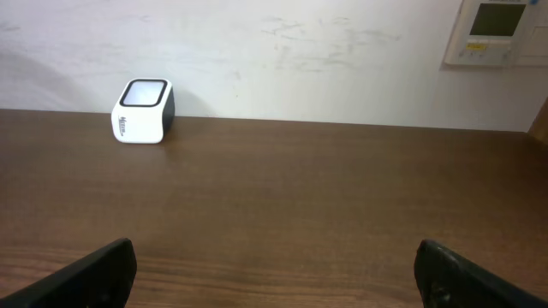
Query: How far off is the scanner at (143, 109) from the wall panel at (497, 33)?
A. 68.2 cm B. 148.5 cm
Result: A. 68.2 cm
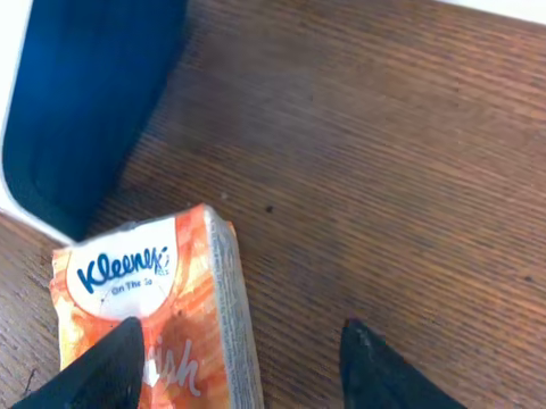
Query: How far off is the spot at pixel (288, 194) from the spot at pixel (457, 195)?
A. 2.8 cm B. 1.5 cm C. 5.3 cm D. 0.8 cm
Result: C. 5.3 cm
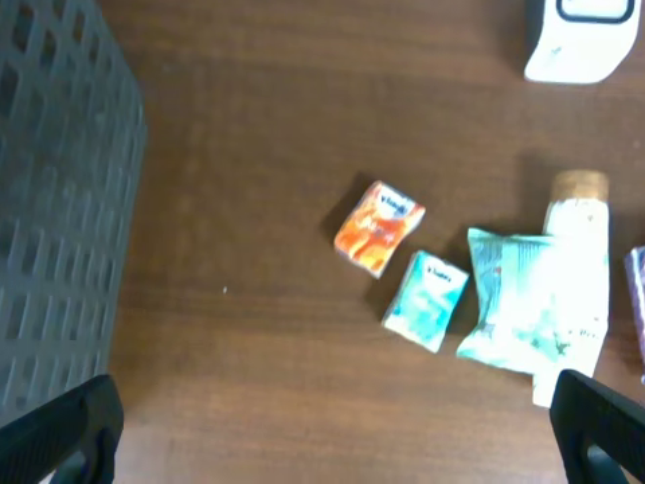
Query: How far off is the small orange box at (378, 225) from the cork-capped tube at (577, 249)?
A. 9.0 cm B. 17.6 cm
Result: B. 17.6 cm
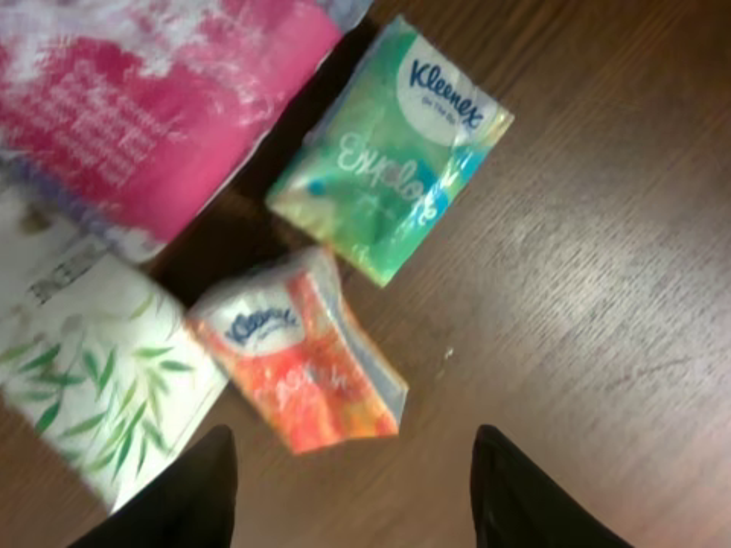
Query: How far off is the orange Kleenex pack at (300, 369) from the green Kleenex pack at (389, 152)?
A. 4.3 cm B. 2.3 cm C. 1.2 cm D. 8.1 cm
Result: D. 8.1 cm
